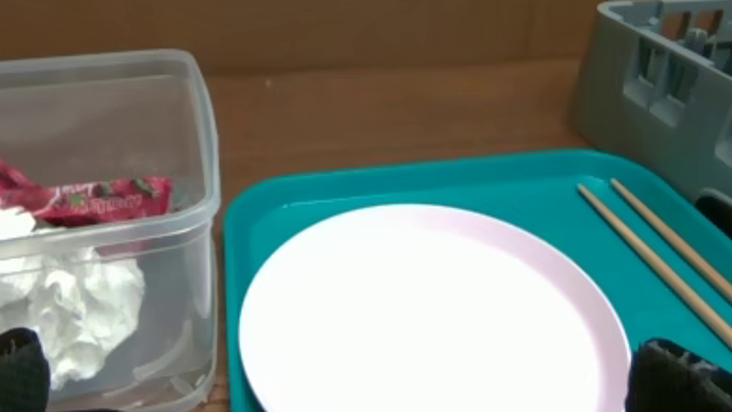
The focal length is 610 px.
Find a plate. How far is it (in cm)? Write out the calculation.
Location: (437, 349)
Endpoints: (238, 343), (628, 343)
Size in pixels = 628 - 238 = 390 px
Physical size: about 18.3 cm
Depth = focal length * physical size / size in pixels = 610 * 18.3 / 390 = 28.6 cm
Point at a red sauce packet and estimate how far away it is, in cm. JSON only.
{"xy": [70, 205], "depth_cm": 34.2}
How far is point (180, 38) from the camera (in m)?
0.589
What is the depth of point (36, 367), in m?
0.093
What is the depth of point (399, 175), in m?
0.429
